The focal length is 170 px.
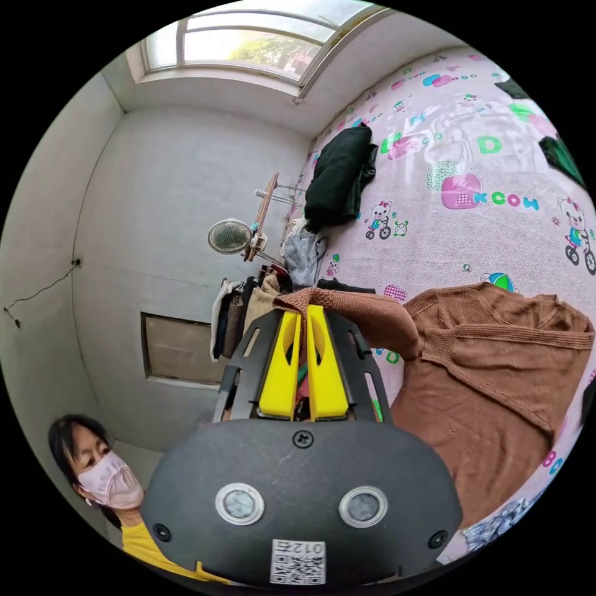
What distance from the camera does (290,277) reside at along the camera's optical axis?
141.3cm

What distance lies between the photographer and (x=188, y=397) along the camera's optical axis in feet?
7.347

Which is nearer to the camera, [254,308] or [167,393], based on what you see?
[254,308]

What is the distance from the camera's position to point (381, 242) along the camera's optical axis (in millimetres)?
674

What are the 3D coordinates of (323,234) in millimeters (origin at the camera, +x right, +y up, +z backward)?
(181, 486, -1160)

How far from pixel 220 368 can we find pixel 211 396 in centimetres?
56.2

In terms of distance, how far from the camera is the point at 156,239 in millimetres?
1650

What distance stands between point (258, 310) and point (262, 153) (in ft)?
7.739

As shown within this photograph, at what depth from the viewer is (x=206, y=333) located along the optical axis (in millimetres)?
2252

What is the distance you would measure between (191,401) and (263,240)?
270.2 cm

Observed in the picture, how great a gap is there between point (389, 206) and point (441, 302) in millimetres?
516

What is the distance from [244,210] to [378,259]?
192.9 centimetres

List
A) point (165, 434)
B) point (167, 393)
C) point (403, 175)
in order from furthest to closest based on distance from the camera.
point (167, 393)
point (165, 434)
point (403, 175)

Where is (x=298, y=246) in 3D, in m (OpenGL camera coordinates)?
(0.005, 0.424, -1.244)

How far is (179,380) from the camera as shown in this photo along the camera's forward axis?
230.0 cm

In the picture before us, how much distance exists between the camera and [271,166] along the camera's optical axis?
1881mm

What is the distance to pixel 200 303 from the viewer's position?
82.35 inches

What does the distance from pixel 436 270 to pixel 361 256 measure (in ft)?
1.278

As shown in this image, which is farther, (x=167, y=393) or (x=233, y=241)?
(x=167, y=393)

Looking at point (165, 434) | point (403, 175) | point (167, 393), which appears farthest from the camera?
point (167, 393)

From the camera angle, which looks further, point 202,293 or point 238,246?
point 202,293

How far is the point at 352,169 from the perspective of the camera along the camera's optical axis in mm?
785

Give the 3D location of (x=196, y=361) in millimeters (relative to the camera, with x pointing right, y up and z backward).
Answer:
(-1570, -879, -2320)
